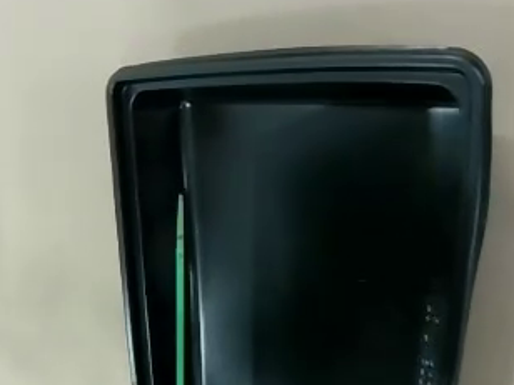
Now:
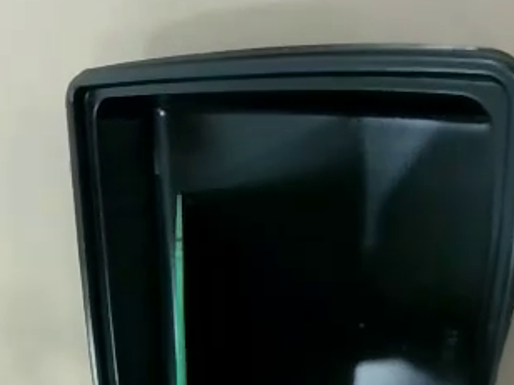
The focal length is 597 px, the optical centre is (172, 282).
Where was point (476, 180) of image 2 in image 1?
[452, 157]
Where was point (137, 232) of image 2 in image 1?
[164, 208]
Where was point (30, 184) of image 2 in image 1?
[64, 170]
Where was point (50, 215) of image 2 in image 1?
[82, 198]
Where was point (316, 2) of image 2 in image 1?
[319, 10]
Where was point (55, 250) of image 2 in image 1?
[86, 230]
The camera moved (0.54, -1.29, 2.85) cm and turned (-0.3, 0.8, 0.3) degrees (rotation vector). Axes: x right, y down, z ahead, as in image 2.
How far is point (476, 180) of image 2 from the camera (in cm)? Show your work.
In image 1: (452, 157)
Lens distortion: too large to triangulate
Depth by eye ≈ 13.0 cm
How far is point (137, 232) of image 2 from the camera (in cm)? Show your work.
In image 1: (164, 208)
Lens distortion: small
With the camera's turn undone = (164, 208) rotated by (0.3, -0.8, -0.3) degrees = (155, 205)
Shift in y = 205 − 232 = -27 px
Pixels from centre = 205 − 282 = -77 px
Depth = (focal length × move down − pixels from centre × move ahead) ÷ shift = (597 × (-1.29) − (-77) × 2.85) ÷ (-27) = (-770.13 − (-219.45)) ÷ (-27) = -550.68 ÷ (-27) = 20.4 cm
